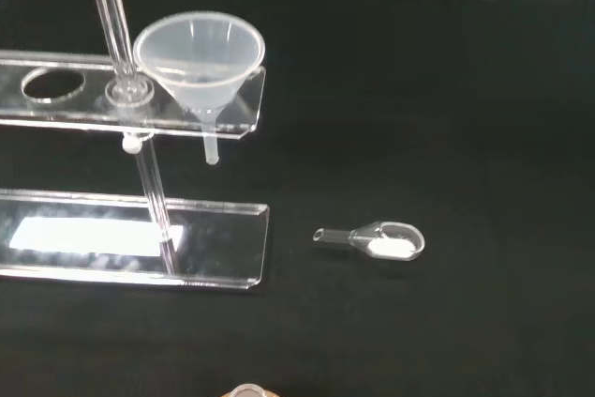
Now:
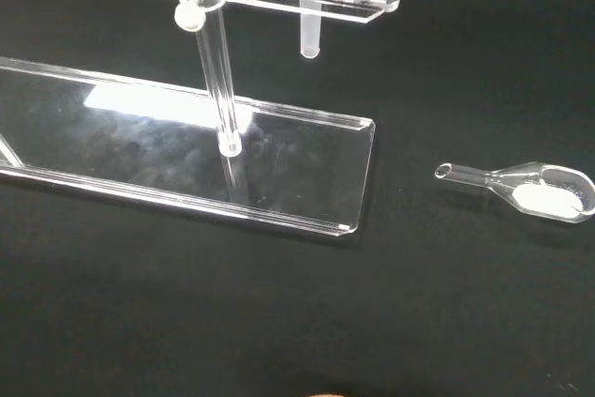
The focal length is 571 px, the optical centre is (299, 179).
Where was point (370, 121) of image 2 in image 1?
[266, 206]
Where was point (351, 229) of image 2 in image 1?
[257, 281]
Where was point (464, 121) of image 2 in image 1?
[332, 200]
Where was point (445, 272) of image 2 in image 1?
[324, 304]
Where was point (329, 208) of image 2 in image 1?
[239, 270]
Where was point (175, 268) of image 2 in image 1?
[127, 326]
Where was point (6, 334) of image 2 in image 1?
[0, 387]
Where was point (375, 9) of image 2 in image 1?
[243, 131]
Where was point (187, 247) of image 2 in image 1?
[135, 309]
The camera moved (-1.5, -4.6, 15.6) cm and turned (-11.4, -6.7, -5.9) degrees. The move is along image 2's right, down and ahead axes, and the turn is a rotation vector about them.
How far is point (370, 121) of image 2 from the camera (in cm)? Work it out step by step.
In image 1: (266, 206)
Lens distortion: small
Without the rotation = (266, 206) rotated by (11.4, 6.7, 5.9) degrees = (336, 92)
Parallax in x = 336 - 370 = -34 px
Pixels from centre = 336 - 299 = 37 px
Depth = (focal length * move right - pixels from centre * move ahead) / parallax = (571 * (-1.5) - 37 * 15.6) / (-34) = (-856.5 - 577.2) / (-34) = -1433.7 / (-34) = 42.2 cm
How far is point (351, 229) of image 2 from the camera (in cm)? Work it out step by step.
In image 1: (257, 281)
Lens distortion: small
Without the rotation = (257, 281) rotated by (11.4, 6.7, 5.9) degrees = (320, 165)
Parallax in y = 165 - 229 = -64 px
Pixels from centre = 165 - 179 = -14 px
Depth = (focal length * move down - pixels from centre * move ahead) / parallax = (571 * (-4.6) - (-14) * 15.6) / (-64) = (-2626.6 - (-218.4)) / (-64) = -2408.2 / (-64) = 37.6 cm
